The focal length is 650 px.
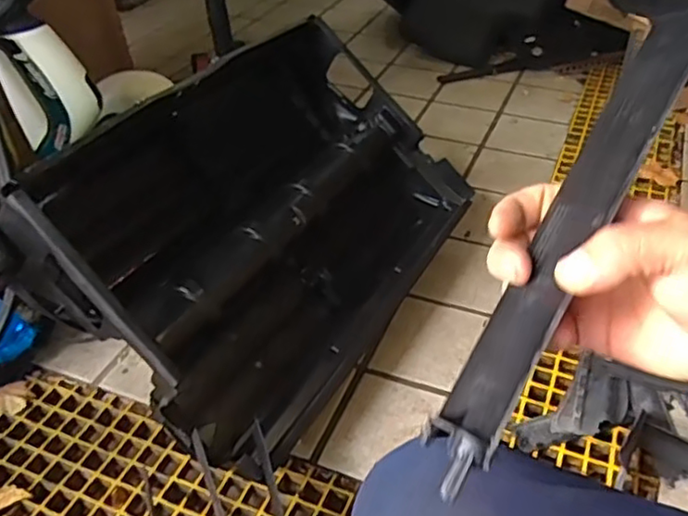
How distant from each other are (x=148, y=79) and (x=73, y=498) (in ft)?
3.136

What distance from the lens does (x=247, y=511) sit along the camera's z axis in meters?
0.995

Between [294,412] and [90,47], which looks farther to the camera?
[90,47]

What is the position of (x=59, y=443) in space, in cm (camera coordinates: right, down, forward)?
(-46.5, 30.4, 109.2)

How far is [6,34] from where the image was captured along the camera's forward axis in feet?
3.870

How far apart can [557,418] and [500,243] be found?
0.796 m

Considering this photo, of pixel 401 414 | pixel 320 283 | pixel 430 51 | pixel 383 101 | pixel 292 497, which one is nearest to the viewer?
pixel 292 497

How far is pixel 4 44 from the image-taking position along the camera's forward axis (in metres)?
1.184

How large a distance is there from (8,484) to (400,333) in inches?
27.47

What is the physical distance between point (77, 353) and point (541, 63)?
5.710 feet

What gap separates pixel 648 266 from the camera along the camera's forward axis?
0.963 ft

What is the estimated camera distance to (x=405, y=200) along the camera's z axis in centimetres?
146.5

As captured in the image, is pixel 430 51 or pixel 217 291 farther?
pixel 430 51

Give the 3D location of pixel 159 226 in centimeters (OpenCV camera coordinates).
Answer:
(-33.4, -5.7, 119.5)

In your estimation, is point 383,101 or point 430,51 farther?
point 430,51

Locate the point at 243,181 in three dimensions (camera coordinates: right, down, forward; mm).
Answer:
(-202, -156, 1322)

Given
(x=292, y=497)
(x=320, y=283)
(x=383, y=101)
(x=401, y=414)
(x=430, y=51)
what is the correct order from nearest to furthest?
(x=292, y=497) < (x=401, y=414) < (x=320, y=283) < (x=383, y=101) < (x=430, y=51)

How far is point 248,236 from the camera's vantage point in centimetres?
109.0

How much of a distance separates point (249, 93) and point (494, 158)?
2.366 feet

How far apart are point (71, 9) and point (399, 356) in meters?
1.153

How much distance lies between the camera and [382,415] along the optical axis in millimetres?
1103

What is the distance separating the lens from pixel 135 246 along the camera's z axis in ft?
3.792

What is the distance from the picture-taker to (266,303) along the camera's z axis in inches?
46.29
